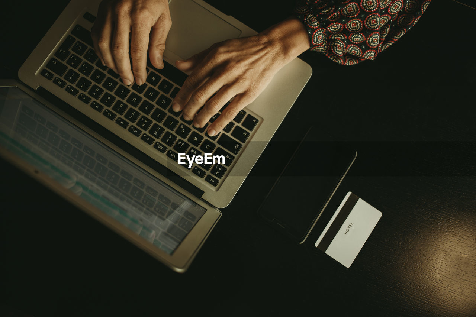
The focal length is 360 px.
From the camera, how far is the laptop keyboard at <146, 107> in cm? Answer in a sentence.
The depth is 46.5 cm.
Find the distance between the smartphone at <306, 185> and the camera. [cm] Answer in a sentence.
It's roughly 48.1 cm from the lens.
For this image, determine the depth of the spot at <77, 81>. [cm] Answer in a sentence.
It's 46.8 cm away.
